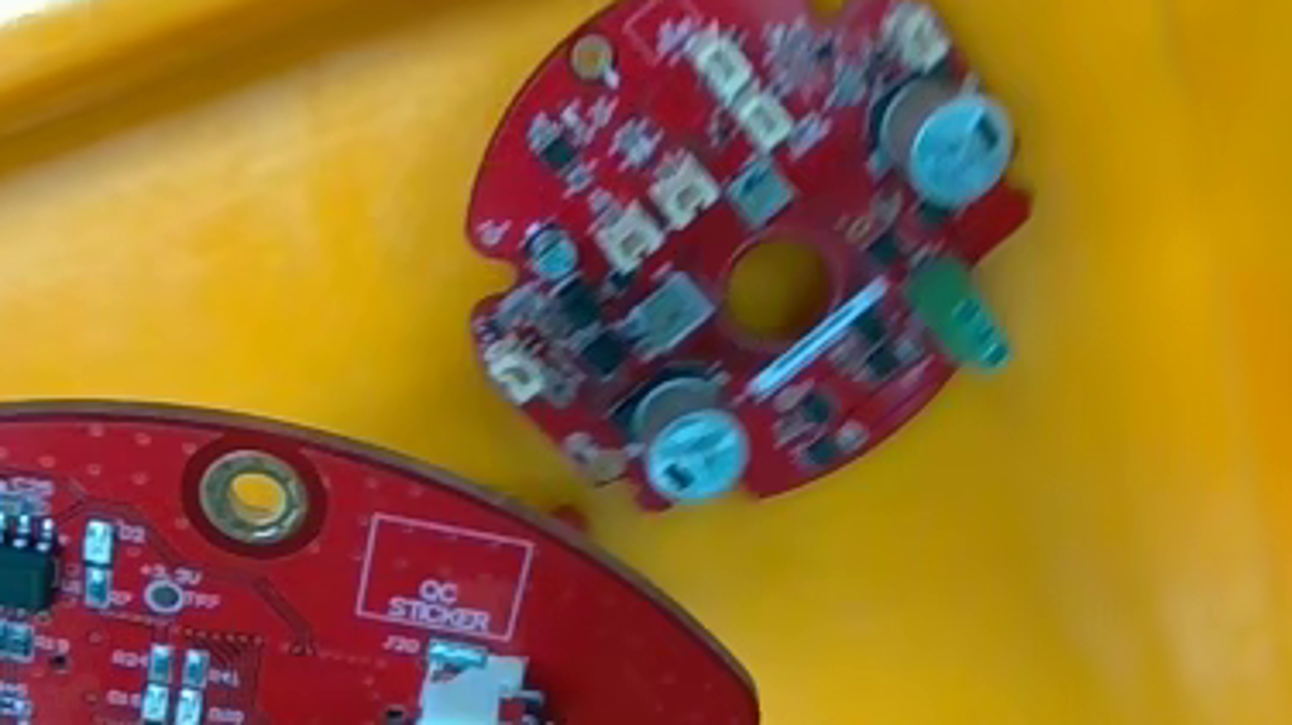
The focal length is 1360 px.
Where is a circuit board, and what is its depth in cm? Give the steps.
Pixel: (627, 197)
Opposite edges: (500, 386), (973, 74)
Apparent size = √((973 − 500)² + (386 − 74)²) = 567 px
Real size ≈ 9.0 cm
Distance = focal length × real size / apparent size = 1360 × 9.0 / 567 = 21.6 cm
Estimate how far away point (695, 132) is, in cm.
20.8
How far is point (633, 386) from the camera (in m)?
0.23
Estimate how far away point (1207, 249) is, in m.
0.24
